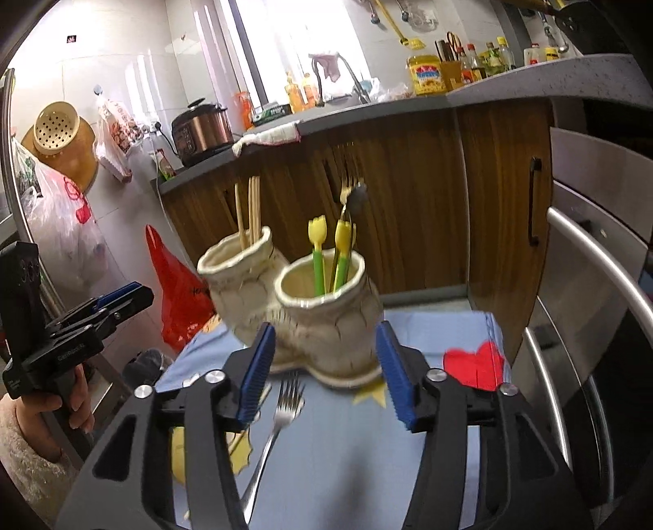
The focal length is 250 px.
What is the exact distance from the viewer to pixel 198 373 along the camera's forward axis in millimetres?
308

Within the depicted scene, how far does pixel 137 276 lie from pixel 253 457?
36.58 inches

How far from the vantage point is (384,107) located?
59.8 centimetres

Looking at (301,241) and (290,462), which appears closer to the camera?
(290,462)

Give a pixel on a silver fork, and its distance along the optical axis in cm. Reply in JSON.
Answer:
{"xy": [282, 412], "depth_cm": 22.9}

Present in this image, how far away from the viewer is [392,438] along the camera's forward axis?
0.175 metres

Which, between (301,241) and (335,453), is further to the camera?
(301,241)

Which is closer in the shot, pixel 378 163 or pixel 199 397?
pixel 199 397

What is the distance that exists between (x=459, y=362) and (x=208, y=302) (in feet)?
3.337

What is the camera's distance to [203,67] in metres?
0.941

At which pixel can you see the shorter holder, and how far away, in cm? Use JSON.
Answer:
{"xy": [327, 322], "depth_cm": 19.0}

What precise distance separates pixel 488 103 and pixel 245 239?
1.720ft

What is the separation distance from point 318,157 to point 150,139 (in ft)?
2.734

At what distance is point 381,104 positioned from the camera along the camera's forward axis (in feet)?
1.955

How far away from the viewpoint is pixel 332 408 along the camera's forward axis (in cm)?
22.0

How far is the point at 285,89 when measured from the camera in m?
1.116

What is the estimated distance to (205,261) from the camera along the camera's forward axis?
0.239 metres

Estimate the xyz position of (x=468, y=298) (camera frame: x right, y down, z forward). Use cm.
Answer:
(58.5, 12.3, 88.6)

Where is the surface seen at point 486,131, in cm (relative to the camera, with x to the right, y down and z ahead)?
(36.1, -30.2, 40.8)
